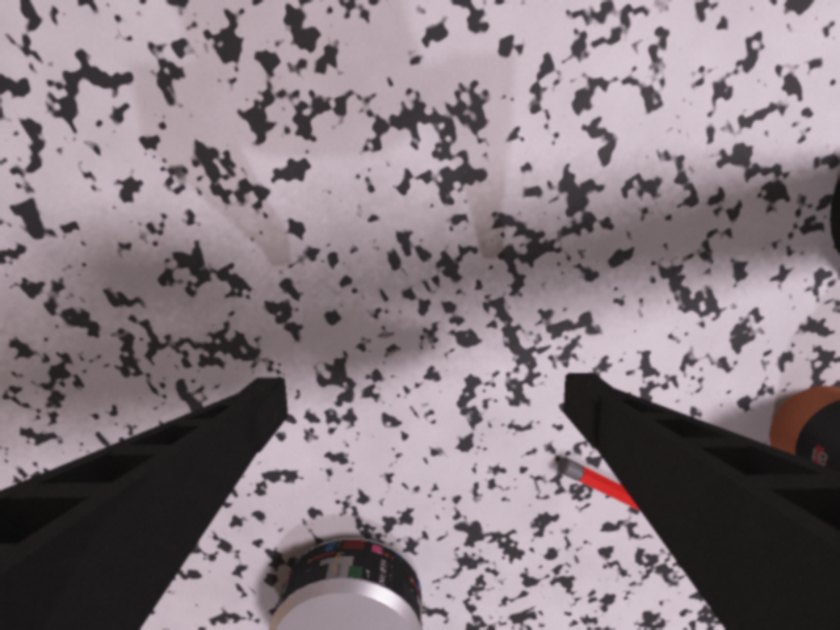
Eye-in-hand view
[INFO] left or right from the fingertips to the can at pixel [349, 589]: left
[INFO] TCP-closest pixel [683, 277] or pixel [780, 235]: pixel [683, 277]
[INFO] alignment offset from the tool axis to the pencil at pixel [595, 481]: right by 97 millimeters and down by 83 millimeters
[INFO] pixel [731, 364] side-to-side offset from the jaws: right by 170 millimeters
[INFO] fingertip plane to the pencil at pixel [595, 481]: 74 millimeters
